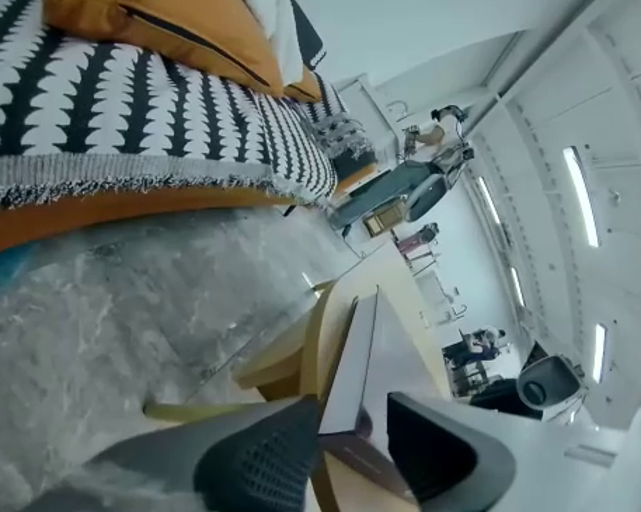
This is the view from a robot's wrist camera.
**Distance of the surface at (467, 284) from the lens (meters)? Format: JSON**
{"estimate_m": 4.21}

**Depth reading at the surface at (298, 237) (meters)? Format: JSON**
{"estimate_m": 1.13}

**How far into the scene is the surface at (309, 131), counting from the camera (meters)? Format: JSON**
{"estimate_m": 0.76}

